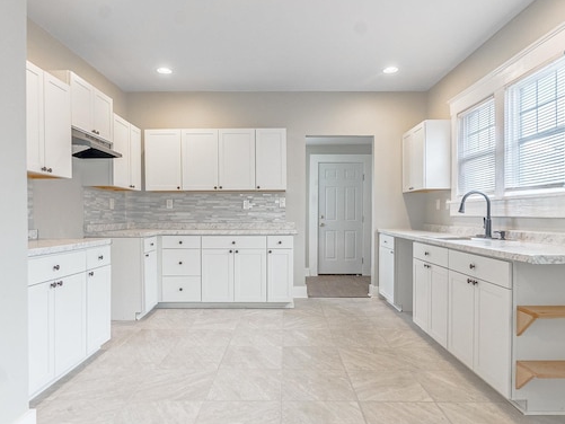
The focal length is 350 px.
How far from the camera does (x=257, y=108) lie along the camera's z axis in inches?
178

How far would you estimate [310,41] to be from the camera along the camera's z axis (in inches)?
126

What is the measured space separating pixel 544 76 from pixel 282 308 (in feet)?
10.5

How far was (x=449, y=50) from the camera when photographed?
338cm

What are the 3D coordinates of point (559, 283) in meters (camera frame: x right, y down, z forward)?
(1.47, 0.38, 1.83)

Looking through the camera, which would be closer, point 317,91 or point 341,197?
point 317,91

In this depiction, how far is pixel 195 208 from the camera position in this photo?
15.0 ft

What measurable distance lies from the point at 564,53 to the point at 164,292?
13.4ft

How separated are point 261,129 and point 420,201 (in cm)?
224

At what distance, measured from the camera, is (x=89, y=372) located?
239cm

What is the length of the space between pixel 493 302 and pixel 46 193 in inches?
130

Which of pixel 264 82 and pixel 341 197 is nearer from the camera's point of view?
pixel 264 82

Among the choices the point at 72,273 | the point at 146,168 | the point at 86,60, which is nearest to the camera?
the point at 72,273

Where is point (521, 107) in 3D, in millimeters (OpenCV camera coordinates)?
(1854, -808, 2696)

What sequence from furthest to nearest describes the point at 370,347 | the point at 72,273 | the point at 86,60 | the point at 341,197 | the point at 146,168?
the point at 341,197
the point at 146,168
the point at 86,60
the point at 370,347
the point at 72,273

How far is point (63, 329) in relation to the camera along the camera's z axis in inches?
88.1

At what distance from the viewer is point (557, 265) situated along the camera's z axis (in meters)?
1.82

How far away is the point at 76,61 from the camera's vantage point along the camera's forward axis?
136 inches

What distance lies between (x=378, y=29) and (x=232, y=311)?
3.14m

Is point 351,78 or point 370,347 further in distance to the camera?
point 351,78

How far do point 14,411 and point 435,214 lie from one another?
4096 mm

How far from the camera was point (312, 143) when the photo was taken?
6347 mm

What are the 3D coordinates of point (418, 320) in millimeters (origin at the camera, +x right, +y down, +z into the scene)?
(1216, 970, 3077)
